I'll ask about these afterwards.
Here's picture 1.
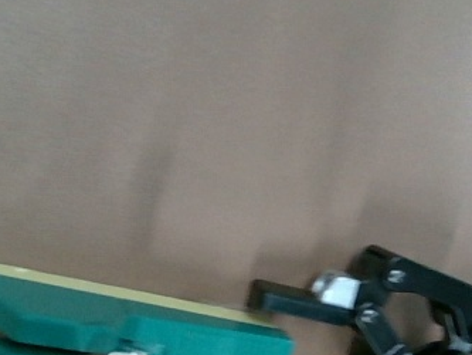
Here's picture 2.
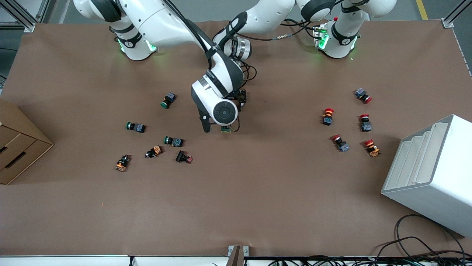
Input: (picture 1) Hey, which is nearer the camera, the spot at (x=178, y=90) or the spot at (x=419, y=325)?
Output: The spot at (x=178, y=90) is nearer the lens.
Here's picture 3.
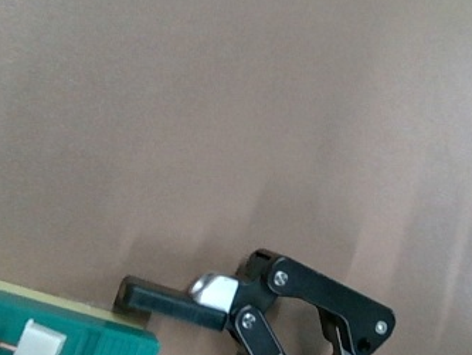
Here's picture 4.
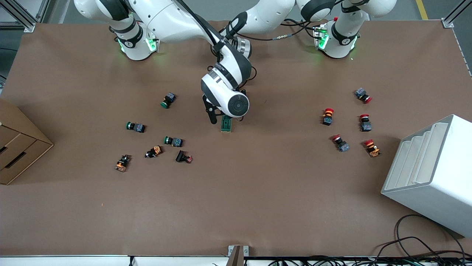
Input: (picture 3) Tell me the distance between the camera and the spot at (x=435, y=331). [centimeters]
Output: It's about 29.6cm away.
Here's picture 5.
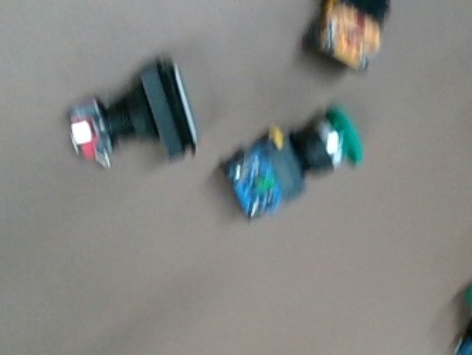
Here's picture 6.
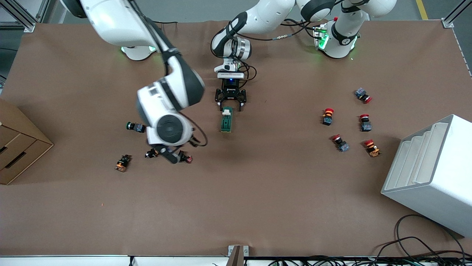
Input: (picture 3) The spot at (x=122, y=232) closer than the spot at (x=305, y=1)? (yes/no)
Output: yes
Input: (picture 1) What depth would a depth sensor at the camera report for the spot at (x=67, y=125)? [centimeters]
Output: It's 19.5cm away.
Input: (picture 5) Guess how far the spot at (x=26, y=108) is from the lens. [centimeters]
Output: That's 29.5cm.
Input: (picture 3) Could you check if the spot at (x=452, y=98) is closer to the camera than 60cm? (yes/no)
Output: yes
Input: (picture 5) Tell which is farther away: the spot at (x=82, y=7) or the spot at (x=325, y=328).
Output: The spot at (x=325, y=328) is more distant.
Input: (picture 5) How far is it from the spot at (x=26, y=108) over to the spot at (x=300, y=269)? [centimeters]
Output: approx 19.2cm
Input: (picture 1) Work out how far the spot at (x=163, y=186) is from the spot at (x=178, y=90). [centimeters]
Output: 3.7cm
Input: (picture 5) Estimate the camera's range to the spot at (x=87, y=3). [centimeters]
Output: 28.9cm from the camera.
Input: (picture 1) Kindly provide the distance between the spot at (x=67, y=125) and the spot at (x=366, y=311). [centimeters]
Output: Close to 13.4cm.
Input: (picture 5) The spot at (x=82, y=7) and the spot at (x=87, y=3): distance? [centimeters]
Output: Looks like 0.3cm.
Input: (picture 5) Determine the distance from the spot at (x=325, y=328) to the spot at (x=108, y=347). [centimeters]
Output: 14.6cm or so.
